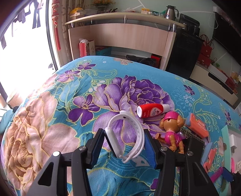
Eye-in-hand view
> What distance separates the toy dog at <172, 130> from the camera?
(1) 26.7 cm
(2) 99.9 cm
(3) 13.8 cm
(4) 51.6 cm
3
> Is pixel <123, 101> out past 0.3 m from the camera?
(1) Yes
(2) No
2
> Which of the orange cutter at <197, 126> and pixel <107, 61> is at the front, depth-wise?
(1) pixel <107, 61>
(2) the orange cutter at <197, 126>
2
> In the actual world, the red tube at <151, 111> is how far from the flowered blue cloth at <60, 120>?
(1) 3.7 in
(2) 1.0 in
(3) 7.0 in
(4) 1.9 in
3
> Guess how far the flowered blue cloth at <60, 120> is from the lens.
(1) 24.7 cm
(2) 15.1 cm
2
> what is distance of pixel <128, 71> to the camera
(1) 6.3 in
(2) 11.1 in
2
